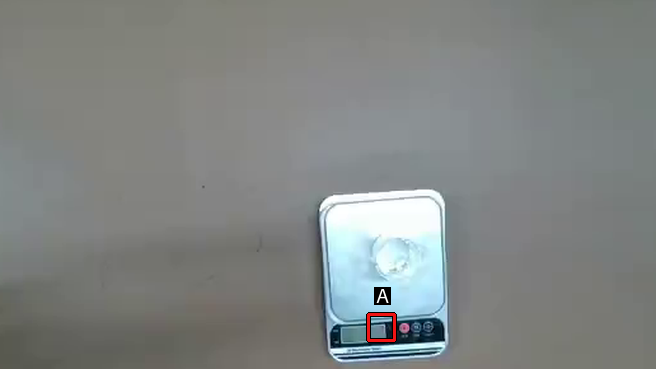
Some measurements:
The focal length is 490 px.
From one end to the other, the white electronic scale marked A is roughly 20.2 cm.
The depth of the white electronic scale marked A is 59.0 cm.
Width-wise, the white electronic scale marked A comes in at 14.1 cm.
